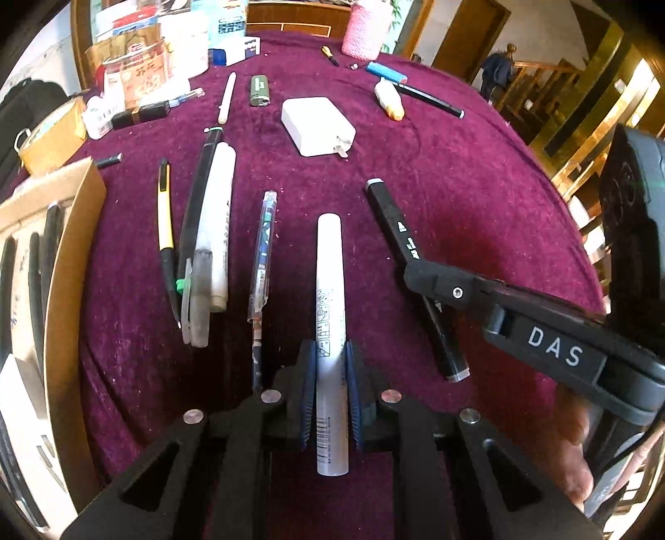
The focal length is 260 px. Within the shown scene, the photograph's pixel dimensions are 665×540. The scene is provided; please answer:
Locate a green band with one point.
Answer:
[181, 285]

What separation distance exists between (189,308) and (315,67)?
394 mm

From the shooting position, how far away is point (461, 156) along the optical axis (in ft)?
0.82

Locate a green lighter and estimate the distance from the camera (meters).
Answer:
(260,90), 0.212 meters

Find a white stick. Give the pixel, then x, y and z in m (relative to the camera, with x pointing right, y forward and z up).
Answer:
[227,97], at (-0.112, 0.209, 0.198)

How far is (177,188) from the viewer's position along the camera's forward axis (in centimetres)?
15.2

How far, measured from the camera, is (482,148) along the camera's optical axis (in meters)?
0.28

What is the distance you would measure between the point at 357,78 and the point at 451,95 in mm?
230

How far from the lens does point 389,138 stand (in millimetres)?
228

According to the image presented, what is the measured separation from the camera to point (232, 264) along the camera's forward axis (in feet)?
0.45

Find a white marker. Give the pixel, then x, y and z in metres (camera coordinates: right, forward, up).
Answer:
[330, 290], at (0.000, 0.130, -0.006)

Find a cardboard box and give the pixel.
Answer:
[70,258]

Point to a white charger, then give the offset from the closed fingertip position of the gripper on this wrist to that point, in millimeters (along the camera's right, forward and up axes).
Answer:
(317,126), offset (-10, 44, 154)

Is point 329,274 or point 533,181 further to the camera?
point 533,181

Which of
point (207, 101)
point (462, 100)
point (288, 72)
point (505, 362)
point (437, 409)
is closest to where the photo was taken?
point (437, 409)

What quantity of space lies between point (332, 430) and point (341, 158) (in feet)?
0.64

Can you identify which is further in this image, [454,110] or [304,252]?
[454,110]

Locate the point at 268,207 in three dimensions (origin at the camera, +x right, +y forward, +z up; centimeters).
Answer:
(-3.9, 15.1, 4.5)

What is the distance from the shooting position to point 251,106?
0.692 feet

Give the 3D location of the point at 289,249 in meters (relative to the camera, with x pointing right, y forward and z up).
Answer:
(-0.024, 0.149, 0.017)

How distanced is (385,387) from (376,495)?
7.5 centimetres

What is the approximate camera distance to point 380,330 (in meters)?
0.14

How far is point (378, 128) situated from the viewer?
23.3 centimetres
